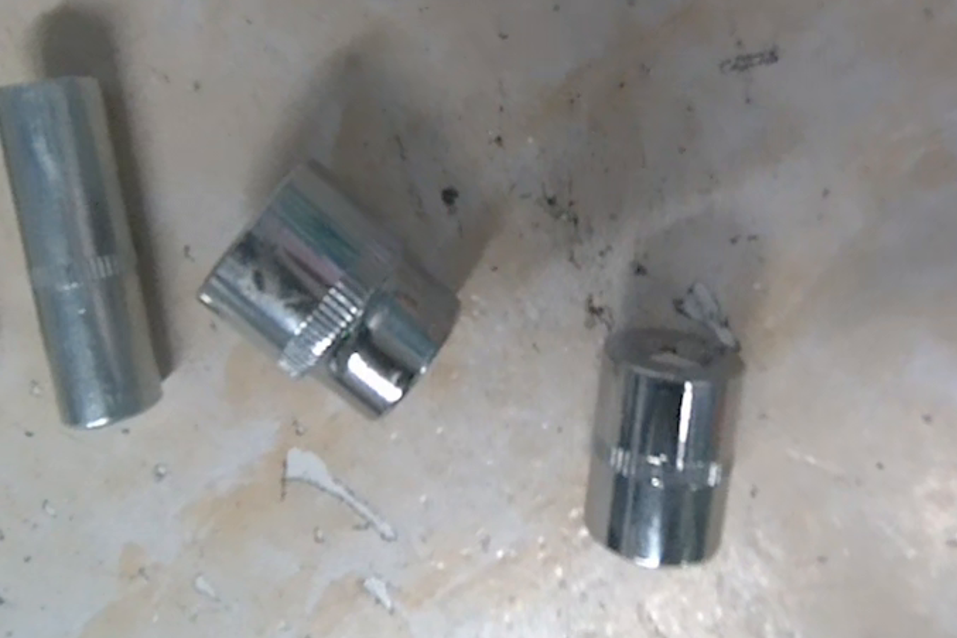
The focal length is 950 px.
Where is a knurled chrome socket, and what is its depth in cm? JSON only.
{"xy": [323, 287], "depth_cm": 12.5}
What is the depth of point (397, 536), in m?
0.15
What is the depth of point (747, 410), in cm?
14.2
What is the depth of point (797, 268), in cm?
13.7
